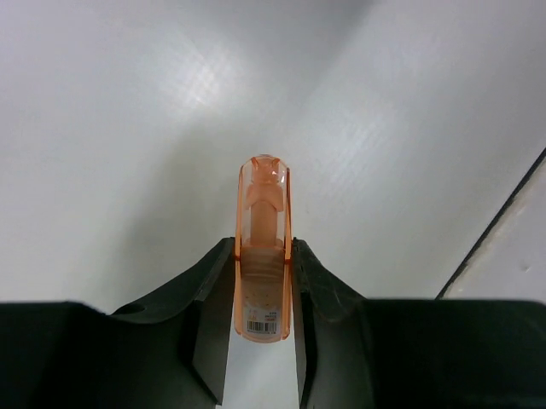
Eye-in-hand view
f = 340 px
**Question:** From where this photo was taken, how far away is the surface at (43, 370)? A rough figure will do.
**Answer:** 3 cm

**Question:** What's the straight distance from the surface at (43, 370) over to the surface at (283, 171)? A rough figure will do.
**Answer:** 12 cm

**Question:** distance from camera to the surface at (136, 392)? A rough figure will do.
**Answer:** 5 cm

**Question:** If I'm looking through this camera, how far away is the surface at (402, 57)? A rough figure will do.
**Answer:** 20 cm

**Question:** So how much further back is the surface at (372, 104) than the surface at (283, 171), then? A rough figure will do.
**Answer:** 6 cm

